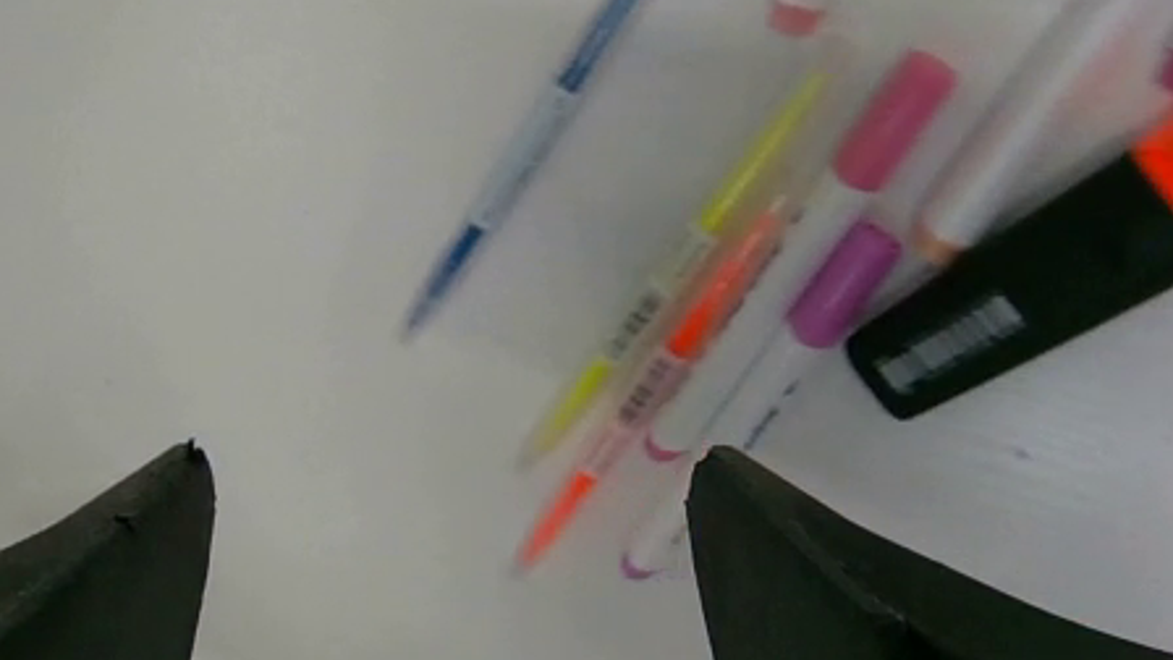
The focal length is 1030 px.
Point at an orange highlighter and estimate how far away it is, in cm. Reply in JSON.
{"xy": [1080, 265], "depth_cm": 20.2}
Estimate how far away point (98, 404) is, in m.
0.434
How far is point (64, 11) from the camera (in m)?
0.370
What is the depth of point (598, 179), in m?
0.270
